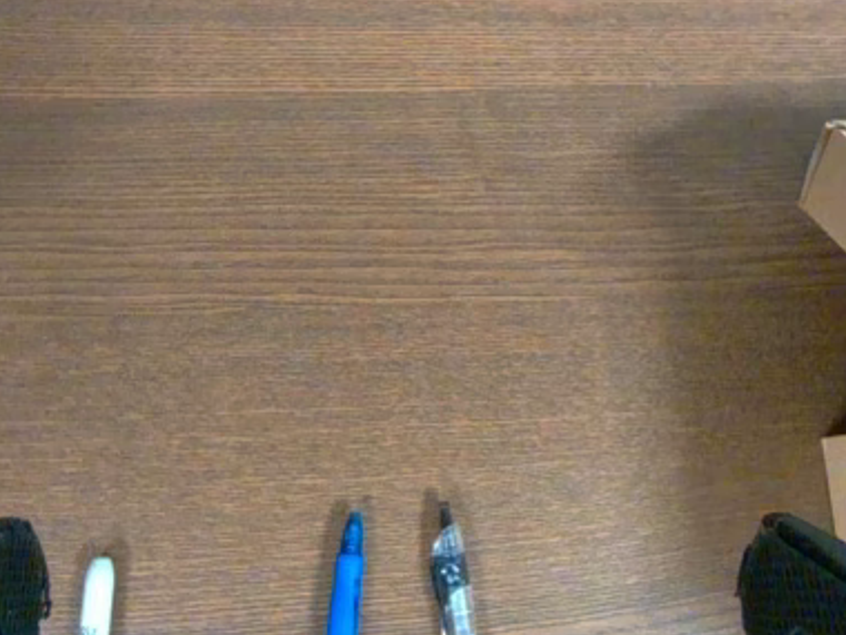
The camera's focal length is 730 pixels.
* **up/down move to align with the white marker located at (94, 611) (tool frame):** Down by 6.2 inches.
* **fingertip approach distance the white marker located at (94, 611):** 4.9 inches.
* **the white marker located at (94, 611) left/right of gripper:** Left.
